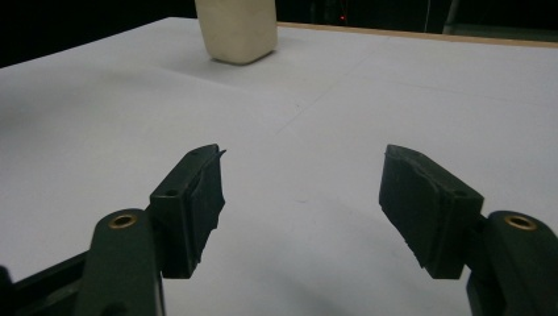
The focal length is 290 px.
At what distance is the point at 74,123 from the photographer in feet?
0.934

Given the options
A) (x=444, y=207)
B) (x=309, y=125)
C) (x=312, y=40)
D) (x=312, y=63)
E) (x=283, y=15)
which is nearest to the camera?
(x=444, y=207)

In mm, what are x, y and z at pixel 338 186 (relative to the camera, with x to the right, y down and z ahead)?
(39, 18, 183)

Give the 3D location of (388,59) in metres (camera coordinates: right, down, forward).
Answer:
(0.131, -0.116, 0.339)

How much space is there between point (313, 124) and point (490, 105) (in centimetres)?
14.9

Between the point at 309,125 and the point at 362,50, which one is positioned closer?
the point at 309,125

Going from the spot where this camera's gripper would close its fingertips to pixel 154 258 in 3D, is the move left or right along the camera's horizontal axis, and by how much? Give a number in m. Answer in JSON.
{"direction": "left", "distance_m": 0.033}

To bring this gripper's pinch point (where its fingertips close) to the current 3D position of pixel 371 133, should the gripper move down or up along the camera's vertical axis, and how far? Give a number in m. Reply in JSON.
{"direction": "up", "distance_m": 0.026}

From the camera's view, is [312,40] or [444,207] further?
[312,40]

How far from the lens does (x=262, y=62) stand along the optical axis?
371 mm

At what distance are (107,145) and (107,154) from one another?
0.049 feet

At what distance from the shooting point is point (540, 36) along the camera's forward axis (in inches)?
47.93

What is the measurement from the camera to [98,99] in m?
0.326

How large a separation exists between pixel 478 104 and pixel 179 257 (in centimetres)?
26.7

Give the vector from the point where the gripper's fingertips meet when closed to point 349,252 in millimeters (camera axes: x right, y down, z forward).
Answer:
(28, 42, 34)

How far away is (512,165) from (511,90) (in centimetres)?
11.4

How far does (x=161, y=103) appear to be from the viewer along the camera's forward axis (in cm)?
30.2

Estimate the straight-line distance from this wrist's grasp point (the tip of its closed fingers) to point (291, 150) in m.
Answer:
0.105

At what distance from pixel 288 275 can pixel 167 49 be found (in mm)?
432

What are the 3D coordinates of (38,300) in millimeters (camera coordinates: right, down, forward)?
(-51, 30, 60)

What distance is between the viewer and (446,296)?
12.5 centimetres

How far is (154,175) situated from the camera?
0.683 ft

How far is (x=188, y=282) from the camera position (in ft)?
0.463

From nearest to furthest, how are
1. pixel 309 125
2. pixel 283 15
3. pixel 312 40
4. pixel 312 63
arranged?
pixel 309 125, pixel 312 63, pixel 312 40, pixel 283 15

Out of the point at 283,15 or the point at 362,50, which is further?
the point at 283,15

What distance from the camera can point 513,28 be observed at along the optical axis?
1.319 metres

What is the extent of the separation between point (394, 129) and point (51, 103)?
0.371 m
